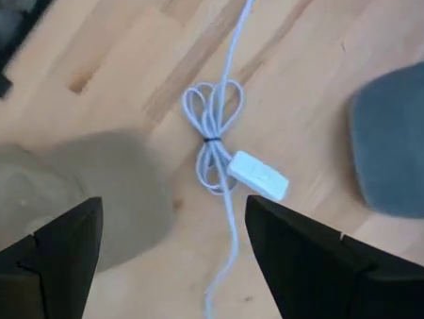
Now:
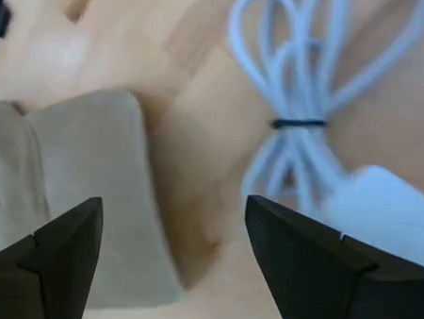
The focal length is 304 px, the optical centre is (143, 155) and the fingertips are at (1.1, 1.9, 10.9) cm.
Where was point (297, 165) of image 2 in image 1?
[214, 154]
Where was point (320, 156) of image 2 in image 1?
[223, 150]
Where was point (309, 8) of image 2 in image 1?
[210, 98]
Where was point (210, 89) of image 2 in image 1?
[168, 128]
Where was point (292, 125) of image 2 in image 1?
[211, 140]
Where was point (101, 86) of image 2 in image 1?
[95, 131]
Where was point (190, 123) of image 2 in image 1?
[159, 145]
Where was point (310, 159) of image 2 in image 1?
[219, 151]
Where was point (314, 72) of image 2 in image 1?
[216, 119]
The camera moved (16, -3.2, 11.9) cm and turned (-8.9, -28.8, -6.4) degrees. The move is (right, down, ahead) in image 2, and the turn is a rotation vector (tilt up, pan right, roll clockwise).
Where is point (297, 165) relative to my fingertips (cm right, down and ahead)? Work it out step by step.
Same point in image 1: (214, 154)
Lens distortion: small
Corrected for the turn = (214, 154) rotated by (8.9, 28.8, 6.4) degrees = (421, 119)
Parallax in x = 421 − 297 = 124 px
Pixels from centre = 421 − 143 = 278 px
Depth = (focal length × move right − pixels from centre × move ahead) / parallax = (304 × 16 − 278 × 11.9) / 124 = (4864 − 3308.2) / 124 = 1555.8 / 124 = 12.5 cm
Right of the camera = (x − centre x) × depth / focal length = (297 − 143) × 12.5 / 304 = 6.3 cm
Down from the camera = (y − centre y) × depth / focal length = (165 − 155) × 12.5 / 304 = 0.4 cm
From the fingertips = (right, down, depth) − fingertips = (6.3, 0.4, 12.5) − (1.1, 1.9, 10.9) = (5.2, -1.5, 1.6) cm
Between the fingers? no
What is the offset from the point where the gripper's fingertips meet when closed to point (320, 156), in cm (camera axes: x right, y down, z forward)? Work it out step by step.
Same point in image 1: (223, 150)
Lens distortion: small
Corrected for the turn = (223, 150) rotated by (8.9, 28.8, 6.4) degrees = (438, 114)
Parallax in x = 438 − 320 = 118 px
Pixels from centre = 438 − 143 = 295 px
Depth = (focal length × move right − pixels from centre × move ahead) / parallax = (304 × 16 − 295 × 11.9) / 118 = (4864 − 3510.5) / 118 = 1353.5 / 118 = 11.5 cm
Right of the camera = (x − centre x) × depth / focal length = (320 − 143) × 11.5 / 304 = 6.7 cm
Down from the camera = (y − centre y) × depth / focal length = (156 − 155) × 11.5 / 304 = 0.0 cm
From the fingertips = (right, down, depth) − fingertips = (6.7, 0.0, 11.5) − (1.1, 1.9, 10.9) = (5.6, -1.9, 0.6) cm
Between the fingers? no
